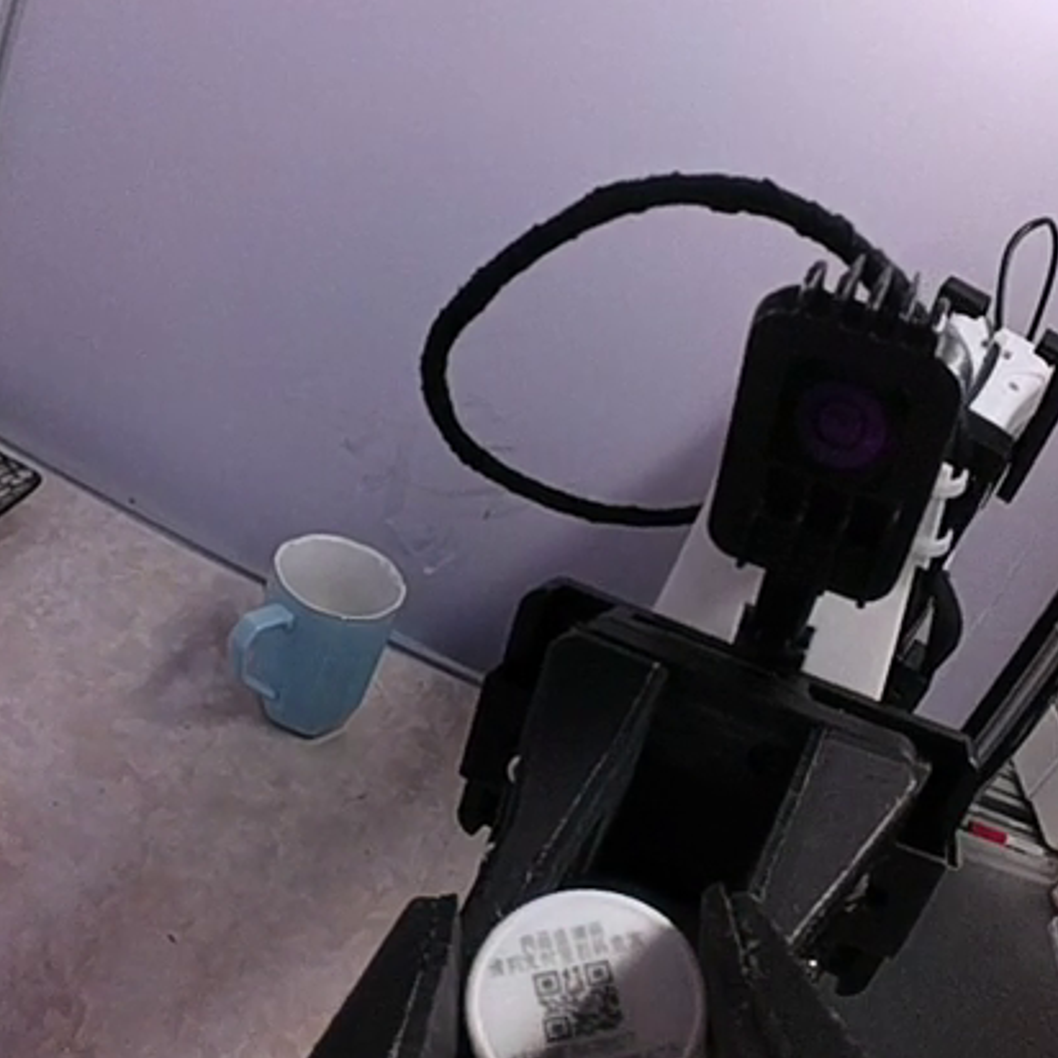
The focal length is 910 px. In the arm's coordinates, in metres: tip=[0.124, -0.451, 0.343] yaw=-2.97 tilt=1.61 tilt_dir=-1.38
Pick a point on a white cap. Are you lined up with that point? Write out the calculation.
White cap: at (586, 984)
Spot straight below the gripper: (581, 932)
Offset right in the image ~ -0.002 m
Offset up in the image ~ -0.011 m
Image right, in the arm's axes = (cos(yaw), sin(yaw)) = (cos(-2.97), sin(-2.97)) = (-0.985, -0.171)
Image up, in the arm's axes = (-sin(yaw), cos(yaw)) = (0.171, -0.985)
Move = offset right * image right + offset up * image up = -0.002 * (-0.985, -0.171) + (-0.011) * (0.171, -0.985) = (0.000, 0.011) m
Goal = tip + move = (0.124, -0.451) + (0.000, 0.011) = (0.124, -0.440) m
Distance to move = sqrt(0.000**2 + 0.011**2) = 0.011 m
Lined up (within 0.02 m)? 0.011 < 0.02, so yes
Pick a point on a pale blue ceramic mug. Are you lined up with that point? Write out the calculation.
Pale blue ceramic mug: at (306, 648)
Spot straight below the gripper: (581, 932)
Offset right in the image ~ -0.069 m
Offset up in the image ~ 0.358 m
Image right, in the arm's axes = (cos(yaw), sin(yaw)) = (cos(-2.97), sin(-2.97)) = (-0.985, -0.171)
Image up, in the arm's axes = (-sin(yaw), cos(yaw)) = (0.171, -0.985)
Move = offset right * image right + offset up * image up = -0.069 * (-0.985, -0.171) + 0.358 * (0.171, -0.985) = (0.129, -0.341) m
Goal = tip + move = (0.124, -0.451) + (0.129, -0.341) = (0.253, -0.792) m
Distance to move = sqrt(0.129**2 + (-0.341)**2) = 0.365 m
Lined up (within 0.02 m)? 0.365 >= 0.02, so no
